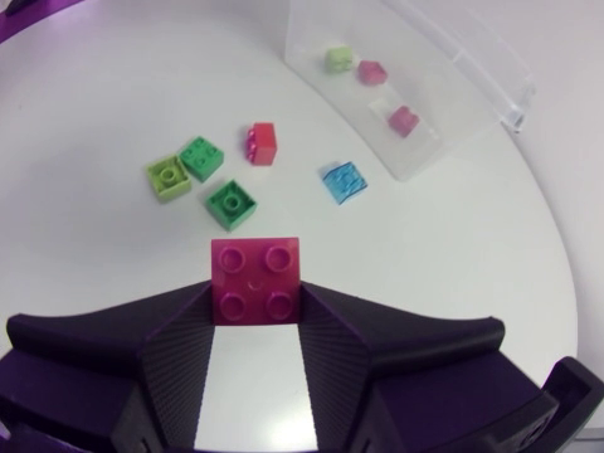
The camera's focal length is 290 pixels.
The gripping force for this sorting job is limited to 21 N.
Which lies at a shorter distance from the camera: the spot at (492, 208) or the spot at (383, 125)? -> spot at (383, 125)
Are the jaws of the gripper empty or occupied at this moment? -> The jaws are occupied, as they are gripping an object.
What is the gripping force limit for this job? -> 21 N
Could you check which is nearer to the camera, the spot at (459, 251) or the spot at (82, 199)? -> spot at (82, 199)
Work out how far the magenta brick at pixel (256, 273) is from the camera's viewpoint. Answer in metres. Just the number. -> 0.100
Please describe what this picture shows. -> A dark gripper holds a magenta toy brick above a white surface on which several coloured bricks lie near a clear container with more bricks inside.
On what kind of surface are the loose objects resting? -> A plain white surface
